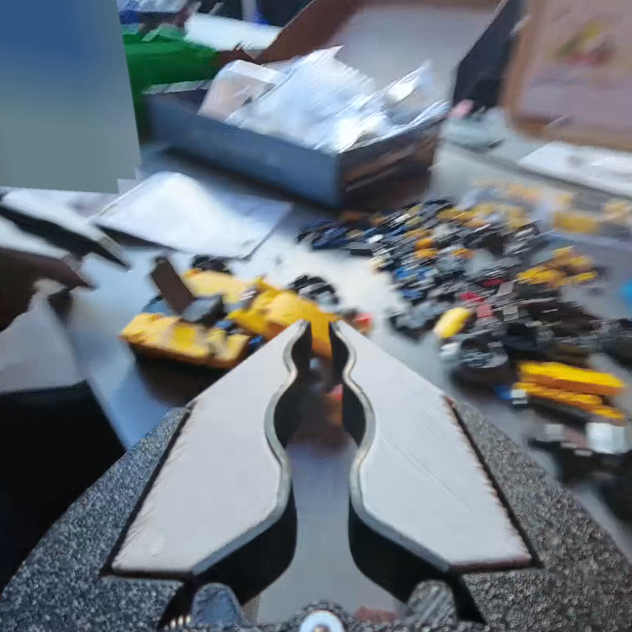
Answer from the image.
Prompt: How far back from the lens is the surface at column 545, row 355? Reply in plain English.
Response: I'd estimate 26.9 cm.

Prompt: How far back from the lens is the surface at column 204, row 359? Reply in plain English.
Response: I'd estimate 23.7 cm.

Prompt: How far back from the lens is the surface at column 346, row 91? Reply in plain English.
Response: I'd estimate 58.7 cm.

Prompt: How far back from the lens is the surface at column 261, row 224? Reply in plain English.
Response: I'd estimate 44.3 cm.

Prompt: How far back from the lens is the surface at column 472, row 573? Reply in plain English.
Response: I'd estimate 5.8 cm.

Prompt: How far back from the lens is the surface at column 482, row 9? Reply in plain English.
Response: I'd estimate 67.9 cm.

Prompt: How much is the distance from the surface at column 472, row 573 to the surface at column 261, row 224? Reply in plain English.
Response: Close to 41.2 cm.

